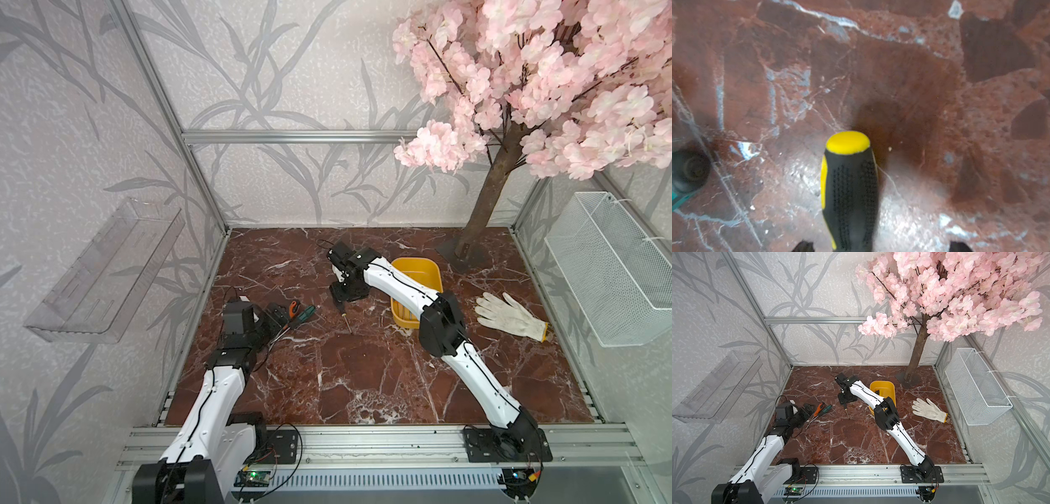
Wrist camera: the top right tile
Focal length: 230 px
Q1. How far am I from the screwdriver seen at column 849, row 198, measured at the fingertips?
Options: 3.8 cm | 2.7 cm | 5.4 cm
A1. 2.7 cm

